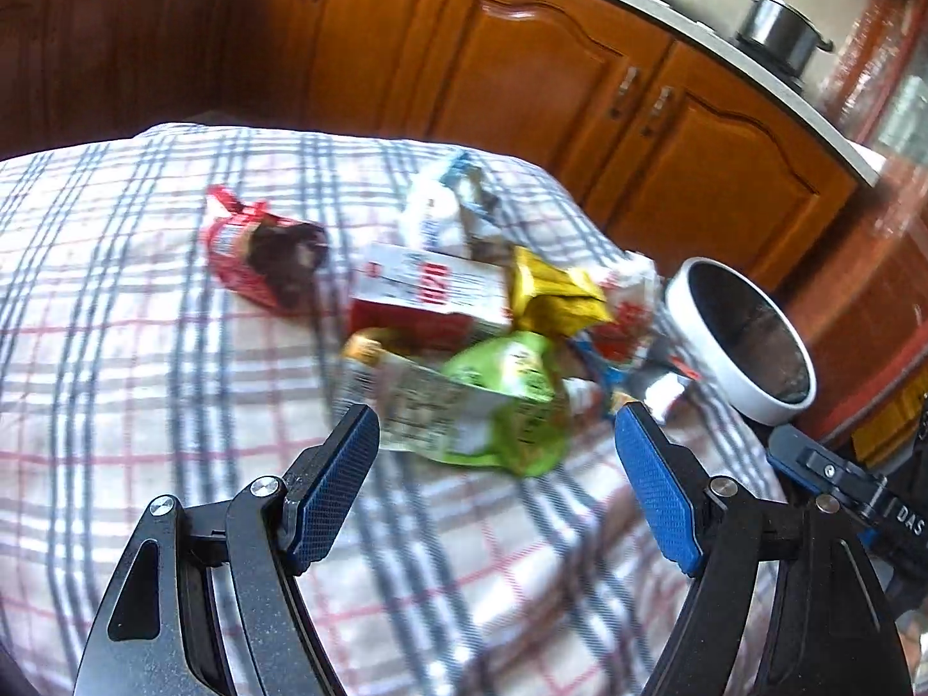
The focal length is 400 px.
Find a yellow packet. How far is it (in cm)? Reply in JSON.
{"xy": [558, 294], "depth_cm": 21.4}
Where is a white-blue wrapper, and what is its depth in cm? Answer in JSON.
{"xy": [442, 205], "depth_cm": 21.8}
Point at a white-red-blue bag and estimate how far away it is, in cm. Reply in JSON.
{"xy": [622, 320], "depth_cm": 25.5}
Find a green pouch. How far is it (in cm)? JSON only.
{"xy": [494, 403], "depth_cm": 17.8}
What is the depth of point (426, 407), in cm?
17.1
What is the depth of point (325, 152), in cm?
31.2
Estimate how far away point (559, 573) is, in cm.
14.4
